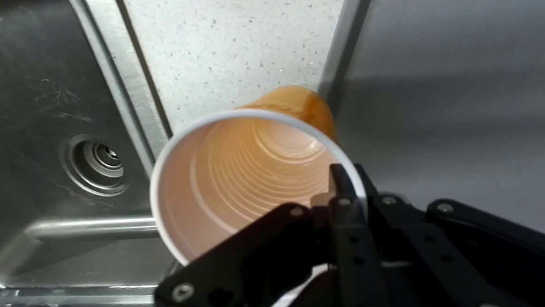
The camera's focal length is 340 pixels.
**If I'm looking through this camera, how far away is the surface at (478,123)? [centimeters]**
around 30 cm

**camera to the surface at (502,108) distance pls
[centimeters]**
around 29 cm

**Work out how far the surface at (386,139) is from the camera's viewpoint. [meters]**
around 0.32 m

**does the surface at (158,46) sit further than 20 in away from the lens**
no

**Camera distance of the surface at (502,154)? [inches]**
around 12 in

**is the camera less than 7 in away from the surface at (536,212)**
no

